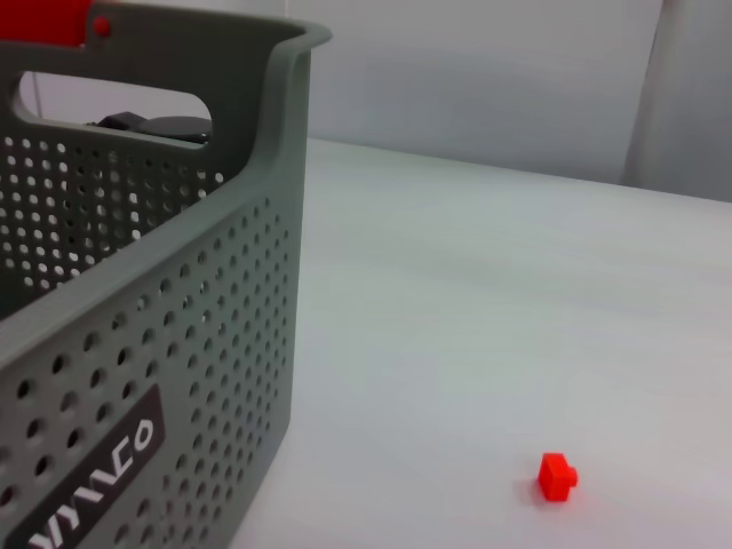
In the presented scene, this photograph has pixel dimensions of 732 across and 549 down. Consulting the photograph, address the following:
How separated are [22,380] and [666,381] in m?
0.373

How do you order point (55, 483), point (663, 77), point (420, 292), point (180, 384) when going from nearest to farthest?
point (55, 483) < point (180, 384) < point (420, 292) < point (663, 77)

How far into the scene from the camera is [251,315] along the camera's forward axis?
0.818 ft

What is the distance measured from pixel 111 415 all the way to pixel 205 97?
7.35 inches

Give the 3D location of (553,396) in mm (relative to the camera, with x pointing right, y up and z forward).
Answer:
(110, -66, 395)

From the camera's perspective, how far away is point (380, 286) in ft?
1.649

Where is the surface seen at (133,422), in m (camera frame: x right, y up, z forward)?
(-0.059, -0.038, 0.183)

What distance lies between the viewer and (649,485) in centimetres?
33.5

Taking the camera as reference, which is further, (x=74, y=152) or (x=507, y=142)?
(x=507, y=142)

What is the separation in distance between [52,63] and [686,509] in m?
0.366

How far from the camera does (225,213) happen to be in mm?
196

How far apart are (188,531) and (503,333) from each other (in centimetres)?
27.1

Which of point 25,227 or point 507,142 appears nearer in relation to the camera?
point 25,227

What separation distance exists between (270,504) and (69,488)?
15.7cm

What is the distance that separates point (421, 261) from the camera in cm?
54.4

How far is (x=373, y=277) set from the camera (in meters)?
0.515

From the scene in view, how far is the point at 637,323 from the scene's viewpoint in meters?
0.477

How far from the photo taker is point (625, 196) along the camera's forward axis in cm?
71.2

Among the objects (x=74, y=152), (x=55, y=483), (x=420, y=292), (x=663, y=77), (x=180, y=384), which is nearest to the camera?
(x=55, y=483)

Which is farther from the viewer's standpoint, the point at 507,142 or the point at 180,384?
the point at 507,142

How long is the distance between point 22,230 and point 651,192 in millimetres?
600

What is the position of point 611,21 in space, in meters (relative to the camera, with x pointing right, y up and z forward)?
(0.258, 0.264, 0.719)

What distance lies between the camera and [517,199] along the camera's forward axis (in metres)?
0.685
